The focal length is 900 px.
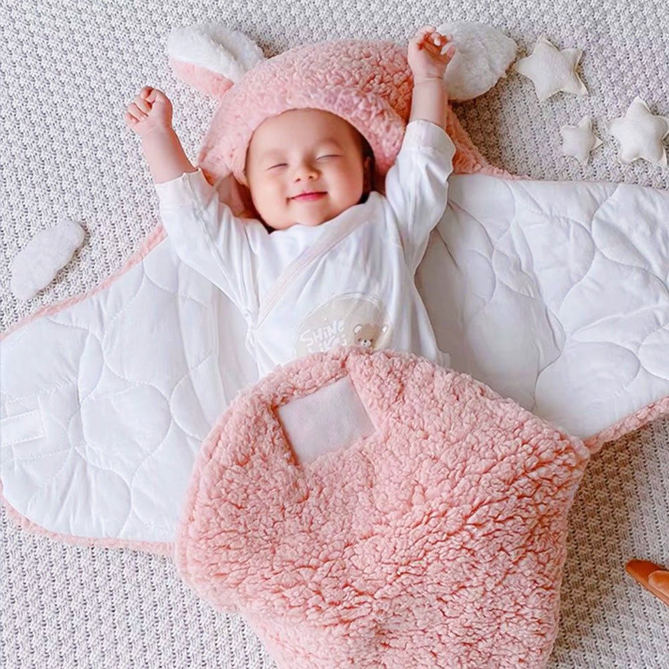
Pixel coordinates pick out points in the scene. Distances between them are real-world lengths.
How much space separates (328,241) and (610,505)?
1.67 ft

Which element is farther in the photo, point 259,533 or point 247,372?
point 247,372

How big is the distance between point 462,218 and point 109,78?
0.55 m

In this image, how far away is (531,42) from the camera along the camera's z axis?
1267mm

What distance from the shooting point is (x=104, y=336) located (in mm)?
1190

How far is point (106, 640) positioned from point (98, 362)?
14.6 inches

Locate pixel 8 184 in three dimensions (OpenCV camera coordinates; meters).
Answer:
(-0.47, -0.21, 1.28)

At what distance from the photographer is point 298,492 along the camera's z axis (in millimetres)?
1017

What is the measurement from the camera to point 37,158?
4.21 ft

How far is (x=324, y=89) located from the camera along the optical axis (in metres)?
1.09

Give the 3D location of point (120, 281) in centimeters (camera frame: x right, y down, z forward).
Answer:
(-29, -7, 120)

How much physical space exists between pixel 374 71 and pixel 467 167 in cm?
18

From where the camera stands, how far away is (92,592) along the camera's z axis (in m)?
1.20

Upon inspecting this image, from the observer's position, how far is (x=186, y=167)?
1139 mm

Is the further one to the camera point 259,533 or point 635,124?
point 635,124

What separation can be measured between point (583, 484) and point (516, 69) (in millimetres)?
578

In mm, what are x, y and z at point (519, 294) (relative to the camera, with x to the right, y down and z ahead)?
(242, -53, 1171)

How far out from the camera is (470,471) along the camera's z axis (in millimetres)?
993

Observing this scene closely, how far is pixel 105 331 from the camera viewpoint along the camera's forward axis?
119cm

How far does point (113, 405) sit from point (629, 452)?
68 cm
